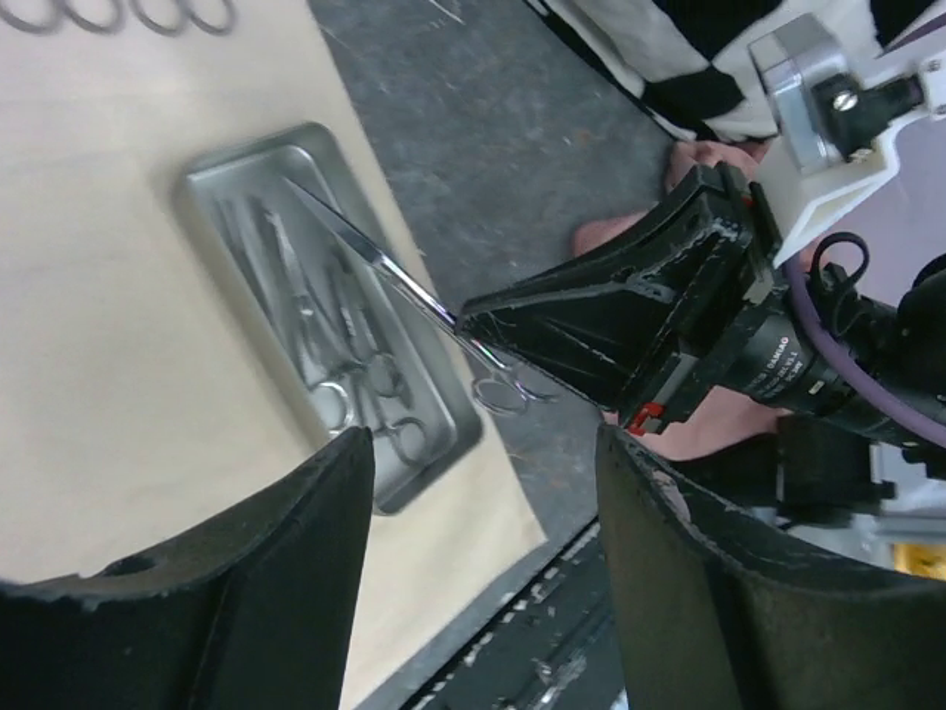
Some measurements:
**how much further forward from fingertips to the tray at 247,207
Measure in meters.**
About 0.192 m.

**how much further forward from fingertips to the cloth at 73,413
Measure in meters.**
About 0.073 m.

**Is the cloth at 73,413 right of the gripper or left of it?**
Left, no doubt.

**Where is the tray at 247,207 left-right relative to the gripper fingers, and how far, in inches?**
4.9 in to the left, approximately.

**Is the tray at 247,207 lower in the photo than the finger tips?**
No.

